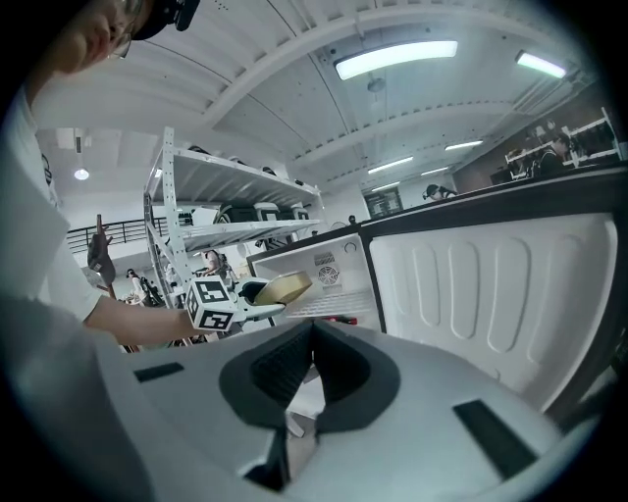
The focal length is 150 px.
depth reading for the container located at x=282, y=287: 0.32 m.
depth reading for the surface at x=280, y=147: 2.23 m.
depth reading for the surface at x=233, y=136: 1.47 m.
